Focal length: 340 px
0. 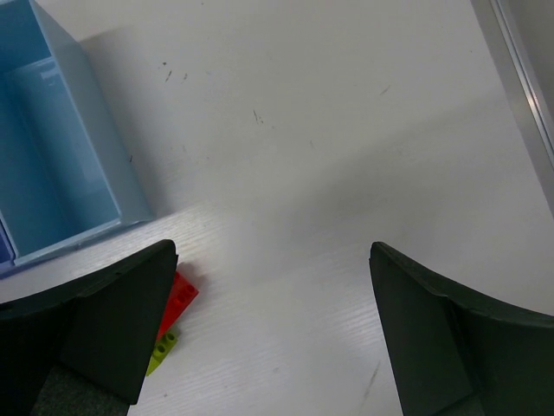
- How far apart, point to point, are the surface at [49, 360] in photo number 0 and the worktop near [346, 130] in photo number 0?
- Roughly 282 millimetres
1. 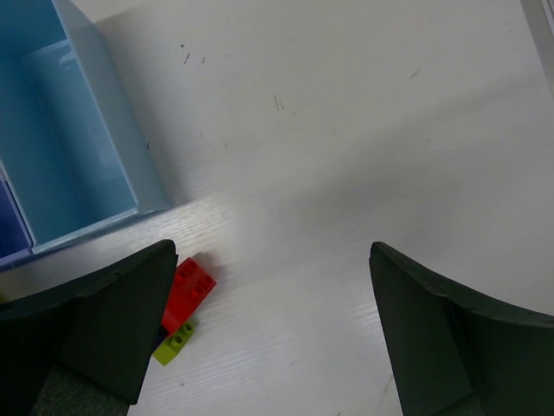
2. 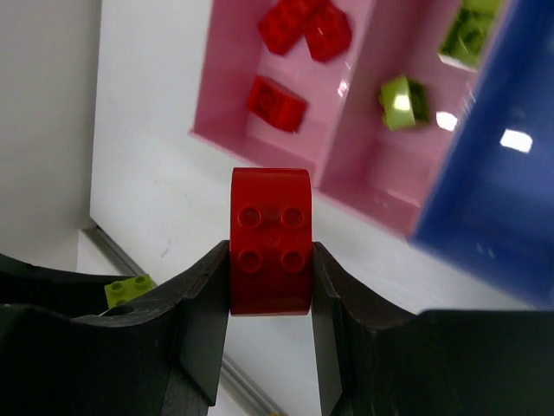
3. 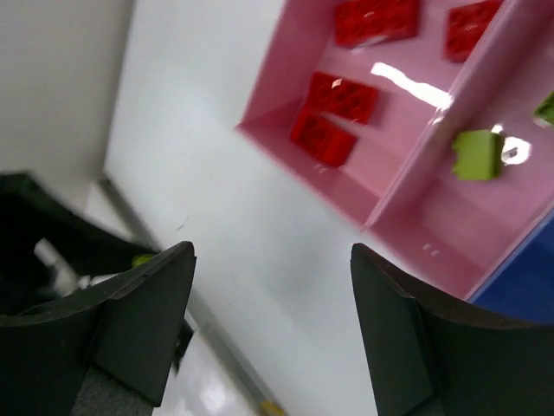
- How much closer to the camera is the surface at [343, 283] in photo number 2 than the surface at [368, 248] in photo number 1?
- 203 millimetres
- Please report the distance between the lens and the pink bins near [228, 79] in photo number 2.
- Roughly 328 millimetres
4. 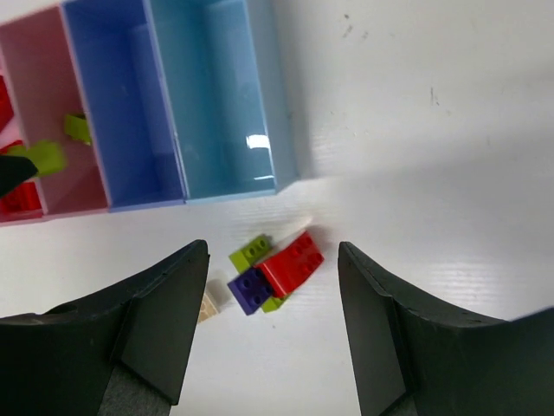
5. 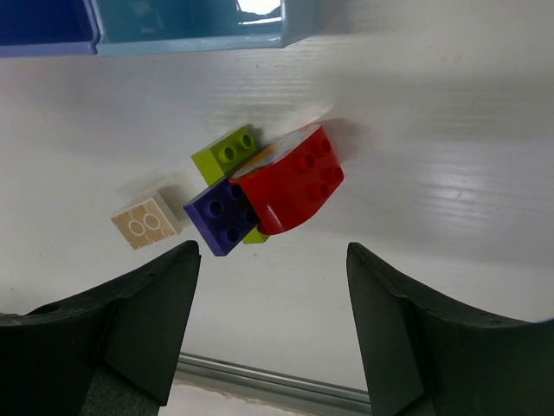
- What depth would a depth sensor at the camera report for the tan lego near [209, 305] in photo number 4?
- Roughly 338 millimetres
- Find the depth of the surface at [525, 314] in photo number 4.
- Roughly 280 millimetres
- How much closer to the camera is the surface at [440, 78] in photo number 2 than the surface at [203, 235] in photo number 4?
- 103 millimetres
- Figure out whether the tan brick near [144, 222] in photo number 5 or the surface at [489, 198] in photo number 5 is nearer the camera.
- The surface at [489, 198] in photo number 5
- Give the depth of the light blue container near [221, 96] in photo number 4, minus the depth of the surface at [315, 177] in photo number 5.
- 143 millimetres
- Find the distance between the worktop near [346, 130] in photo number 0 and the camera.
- Roughly 312 millimetres
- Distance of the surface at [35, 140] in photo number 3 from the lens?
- Roughly 569 millimetres
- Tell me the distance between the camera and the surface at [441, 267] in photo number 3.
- Roughly 226 millimetres
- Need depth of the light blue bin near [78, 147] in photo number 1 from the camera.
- Roughly 283 millimetres
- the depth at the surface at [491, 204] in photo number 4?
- Roughly 270 millimetres
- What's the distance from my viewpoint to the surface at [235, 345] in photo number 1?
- Roughly 296 millimetres
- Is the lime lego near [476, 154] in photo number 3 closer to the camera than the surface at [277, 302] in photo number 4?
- Yes
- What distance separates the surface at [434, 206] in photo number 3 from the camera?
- Roughly 267 millimetres
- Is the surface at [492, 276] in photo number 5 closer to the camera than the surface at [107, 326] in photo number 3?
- No
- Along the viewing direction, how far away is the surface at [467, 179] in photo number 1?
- Roughly 299 millimetres
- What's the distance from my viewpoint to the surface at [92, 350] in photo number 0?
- Roughly 86 millimetres
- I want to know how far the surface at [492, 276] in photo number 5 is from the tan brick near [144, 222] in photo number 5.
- Roughly 234 millimetres
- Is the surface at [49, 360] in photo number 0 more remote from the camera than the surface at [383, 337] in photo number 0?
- No
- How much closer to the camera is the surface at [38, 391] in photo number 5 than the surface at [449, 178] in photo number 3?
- 200 millimetres
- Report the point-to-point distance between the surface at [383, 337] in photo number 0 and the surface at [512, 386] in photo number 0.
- Roughly 273 millimetres
